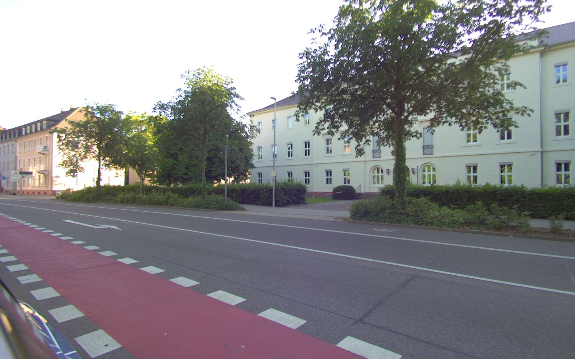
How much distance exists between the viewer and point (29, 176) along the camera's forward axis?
50.7 metres

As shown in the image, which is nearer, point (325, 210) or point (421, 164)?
point (325, 210)

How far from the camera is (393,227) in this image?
38.8 feet

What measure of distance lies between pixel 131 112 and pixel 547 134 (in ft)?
172

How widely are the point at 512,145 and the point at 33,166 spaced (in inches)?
2929

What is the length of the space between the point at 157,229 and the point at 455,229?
415 inches

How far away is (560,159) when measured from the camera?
80.8 ft

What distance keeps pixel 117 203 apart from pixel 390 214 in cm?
2591

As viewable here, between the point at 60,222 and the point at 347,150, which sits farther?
the point at 347,150

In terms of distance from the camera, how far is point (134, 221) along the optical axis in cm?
1287

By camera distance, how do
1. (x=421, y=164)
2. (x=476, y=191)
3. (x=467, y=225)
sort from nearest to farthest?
1. (x=467, y=225)
2. (x=476, y=191)
3. (x=421, y=164)

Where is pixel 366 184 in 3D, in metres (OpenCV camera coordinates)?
(9.88, 0.68, 35.42)

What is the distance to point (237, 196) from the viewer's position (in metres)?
26.4

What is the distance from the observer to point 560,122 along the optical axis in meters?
24.8

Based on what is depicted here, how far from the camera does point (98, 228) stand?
10.4 metres

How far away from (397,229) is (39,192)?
2583 inches

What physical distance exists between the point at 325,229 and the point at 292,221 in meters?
2.94

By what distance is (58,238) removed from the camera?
8.38 m

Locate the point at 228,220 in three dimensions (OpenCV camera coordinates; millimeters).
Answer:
(-2487, 1862, 13613)

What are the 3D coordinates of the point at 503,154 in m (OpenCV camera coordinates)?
(19.80, -2.10, 26.79)

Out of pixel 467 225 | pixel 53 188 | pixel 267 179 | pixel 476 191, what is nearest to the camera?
pixel 467 225

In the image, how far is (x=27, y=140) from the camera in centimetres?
5880
